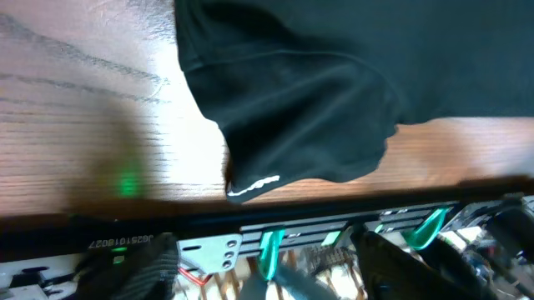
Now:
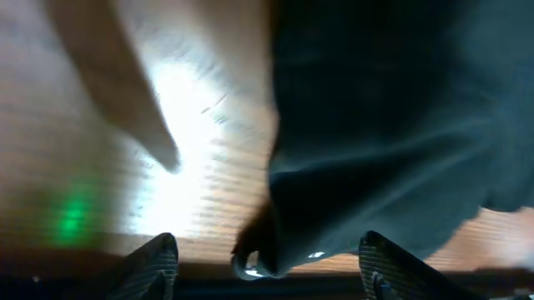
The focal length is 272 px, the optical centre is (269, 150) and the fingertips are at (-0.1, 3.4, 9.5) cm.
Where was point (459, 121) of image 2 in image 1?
[325, 71]
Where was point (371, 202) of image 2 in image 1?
[288, 134]
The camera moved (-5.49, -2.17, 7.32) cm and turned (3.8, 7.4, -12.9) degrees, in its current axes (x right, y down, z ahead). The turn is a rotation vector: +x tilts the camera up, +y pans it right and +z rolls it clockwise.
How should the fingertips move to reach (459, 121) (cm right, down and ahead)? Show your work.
Match in image 1: (325, 71)
Lens distortion: small
With the camera's turn undone = (325, 71) rotated by (-3.8, -7.4, 12.9) degrees = (302, 102)
Shift in x = 302 - 459 = -157 px
Pixels from centre = 302 - 269 = 33 px
Depth = (focal length * move right - pixels from centre * move ahead) / shift = (272 * (-5.49) - 33 * 7.32) / (-157) = (-1493.28 - 241.56) / (-157) = -1734.84 / (-157) = 11.0 cm
Right of the camera = (x - centre x) * depth / focal length = (459 - 269) * 11.0 / 272 = 7.7 cm
Down from the camera = (y - centre y) * depth / focal length = (121 - 150) * 11.0 / 272 = -1.2 cm
Offset = (right, down, depth) - fingertips = (7.7, -1.2, 11.0) - (-0.1, 3.4, 9.5) = (7.8, -4.6, 1.5) cm
If I closed now, would that point be between the fingertips? no
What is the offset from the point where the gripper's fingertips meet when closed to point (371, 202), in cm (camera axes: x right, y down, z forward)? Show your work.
Match in image 1: (288, 134)
Lens distortion: small
With the camera's turn undone = (288, 134) rotated by (-3.8, -7.4, 12.9) degrees = (254, 153)
Shift in x = 254 - 371 = -117 px
Pixels from centre = 254 - 269 = -15 px
Depth = (focal length * move right - pixels from centre * move ahead) / shift = (272 * (-5.49) - (-15) * 7.32) / (-117) = (-1493.28 - (-109.8)) / (-117) = -1383.48 / (-117) = 11.8 cm
Right of the camera = (x - centre x) * depth / focal length = (371 - 269) * 11.8 / 272 = 4.4 cm
Down from the camera = (y - centre y) * depth / focal length = (202 - 150) * 11.8 / 272 = 2.3 cm
Offset = (right, down, depth) - fingertips = (4.4, 2.3, 11.8) - (-0.1, 3.4, 9.5) = (4.5, -1.1, 2.3) cm
If I closed now, would that point be between the fingertips? no
